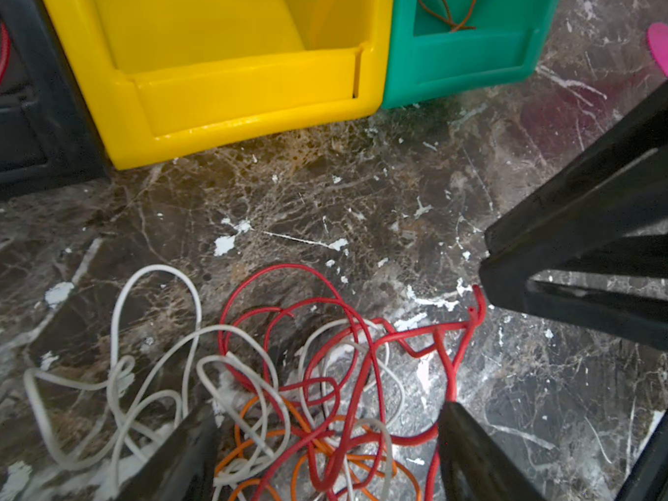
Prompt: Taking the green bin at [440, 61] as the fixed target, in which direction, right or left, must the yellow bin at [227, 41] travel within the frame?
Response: right

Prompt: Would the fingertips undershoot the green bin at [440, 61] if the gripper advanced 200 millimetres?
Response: no

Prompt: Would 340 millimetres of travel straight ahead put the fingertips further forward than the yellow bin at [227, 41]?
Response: yes

